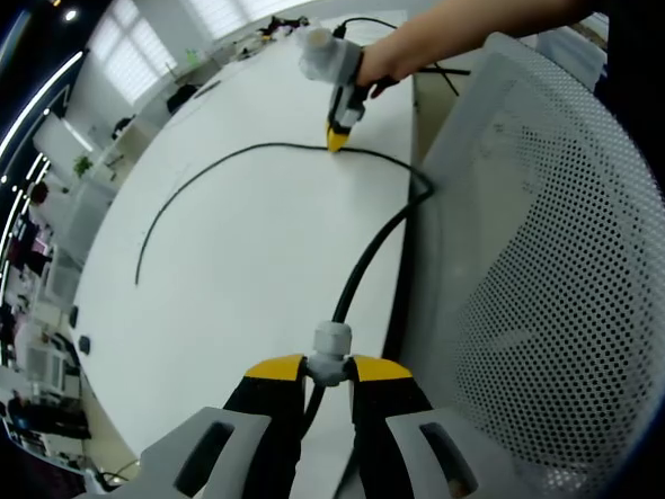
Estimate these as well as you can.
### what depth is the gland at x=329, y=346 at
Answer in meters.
0.107

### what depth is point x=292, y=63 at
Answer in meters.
0.686

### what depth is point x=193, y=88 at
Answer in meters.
1.096

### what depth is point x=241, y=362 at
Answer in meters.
0.266

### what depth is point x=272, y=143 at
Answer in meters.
0.442

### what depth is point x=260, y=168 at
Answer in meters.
0.416

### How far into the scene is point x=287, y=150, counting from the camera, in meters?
0.418

